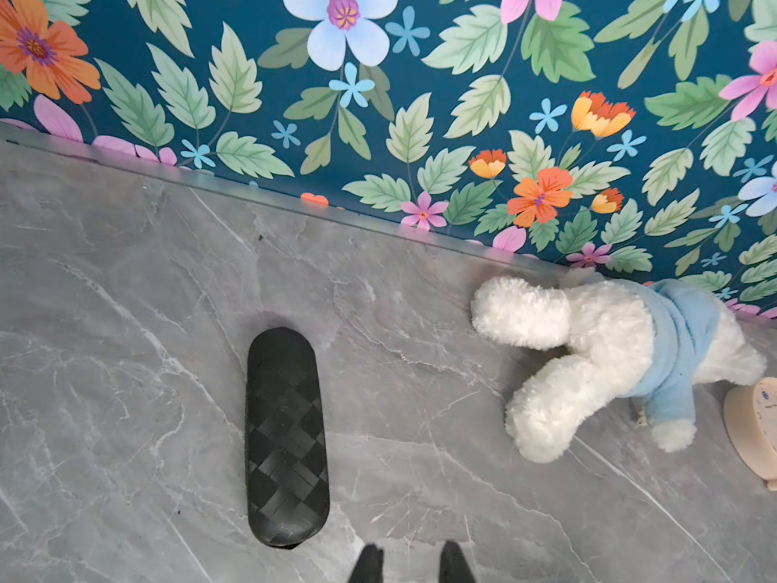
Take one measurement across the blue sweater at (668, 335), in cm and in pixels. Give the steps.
Real size: about 13.6 cm
Edge pixels: (667, 280), (671, 420)
Apparent size = sqrt((671 - 667)^2 + (420 - 280)^2) = 140 px
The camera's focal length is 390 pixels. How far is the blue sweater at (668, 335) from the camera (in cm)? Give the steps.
Distance = focal length * real size / apparent size = 390 * 13.6 / 140 = 37.9 cm
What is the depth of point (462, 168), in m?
0.417
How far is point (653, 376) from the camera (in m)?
0.386
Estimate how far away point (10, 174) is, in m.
0.356
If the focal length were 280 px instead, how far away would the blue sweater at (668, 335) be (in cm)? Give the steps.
Distance = focal length * real size / apparent size = 280 * 13.6 / 140 = 27.2 cm
